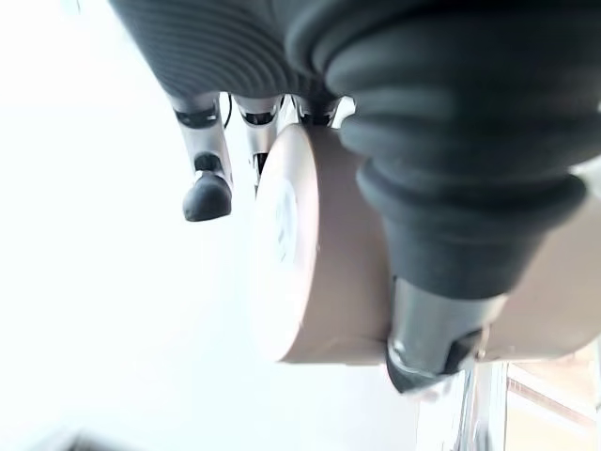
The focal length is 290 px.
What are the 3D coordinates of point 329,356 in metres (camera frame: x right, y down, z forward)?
(0.008, 0.037, 0.095)

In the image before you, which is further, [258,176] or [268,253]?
[258,176]

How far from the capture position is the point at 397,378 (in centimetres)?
9.4

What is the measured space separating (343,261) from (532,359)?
0.299 feet

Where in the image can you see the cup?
[319,273]

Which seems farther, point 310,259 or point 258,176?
point 258,176

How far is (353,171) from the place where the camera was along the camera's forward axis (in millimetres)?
84

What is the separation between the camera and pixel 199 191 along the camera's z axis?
0.132 m

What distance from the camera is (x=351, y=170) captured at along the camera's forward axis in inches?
3.32

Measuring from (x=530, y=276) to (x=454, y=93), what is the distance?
0.085m

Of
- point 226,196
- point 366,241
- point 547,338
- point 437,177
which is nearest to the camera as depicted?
point 437,177

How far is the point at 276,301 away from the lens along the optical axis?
0.106m

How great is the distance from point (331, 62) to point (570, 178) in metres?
0.051

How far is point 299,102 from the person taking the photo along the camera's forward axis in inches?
4.71

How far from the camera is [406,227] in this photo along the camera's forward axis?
0.199ft

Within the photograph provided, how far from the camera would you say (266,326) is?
115mm

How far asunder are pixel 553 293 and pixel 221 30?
0.422 ft

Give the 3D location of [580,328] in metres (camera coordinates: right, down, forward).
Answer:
(0.099, 0.031, 0.103)
